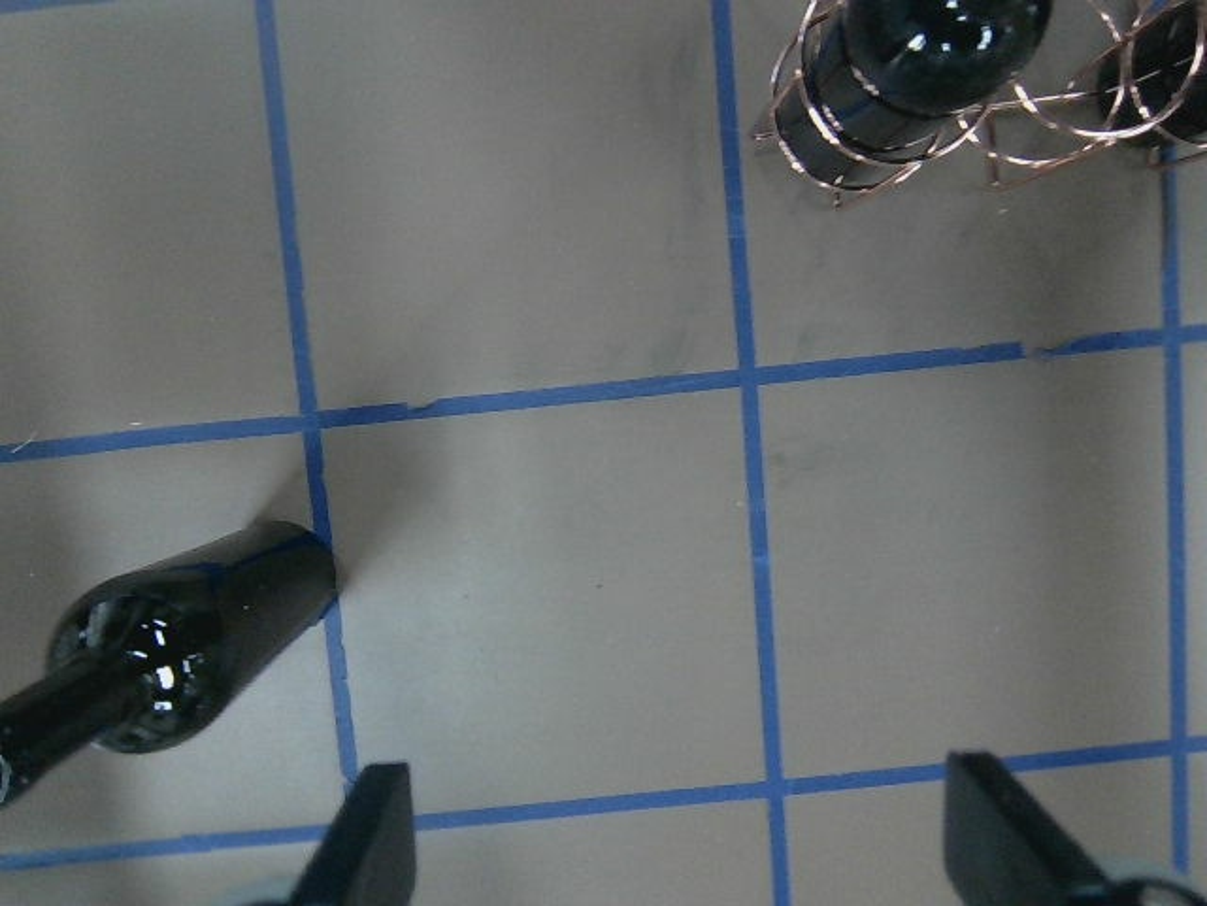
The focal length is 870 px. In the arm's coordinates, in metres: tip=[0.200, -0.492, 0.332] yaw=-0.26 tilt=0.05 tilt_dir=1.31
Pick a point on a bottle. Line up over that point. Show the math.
Bottle: at (153, 652)
Going straight down, the gripper lands at: (631, 532)
Error right in the picture ~ -0.186 m
Error up in the picture ~ -0.021 m
Picture right, in the arm's axes = (cos(yaw), sin(yaw)) = (cos(-0.26), sin(-0.26)) = (0.966, -0.257)
Picture up, in the arm's axes = (-sin(yaw), cos(yaw)) = (0.257, 0.966)
Move = error right * picture right + error up * picture up = -0.186 * (0.966, -0.257) + (-0.021) * (0.257, 0.966) = (-0.185, 0.028) m
Goal = tip + move = (0.200, -0.492) + (-0.185, 0.028) = (0.015, -0.464) m
Length of the move = sqrt((-0.185)**2 + 0.028**2) = 0.187 m
Lined up already (within 0.02 m)? 0.187 >= 0.02, so no
